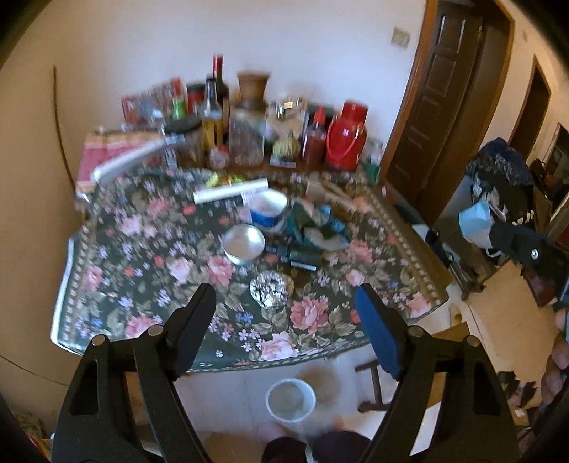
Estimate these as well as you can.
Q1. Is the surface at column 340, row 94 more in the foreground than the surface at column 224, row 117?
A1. no

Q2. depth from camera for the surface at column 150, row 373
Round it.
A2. about 5 centimeters

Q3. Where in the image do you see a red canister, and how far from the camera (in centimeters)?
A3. column 346, row 135, 51 centimeters

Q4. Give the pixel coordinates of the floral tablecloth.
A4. column 142, row 256

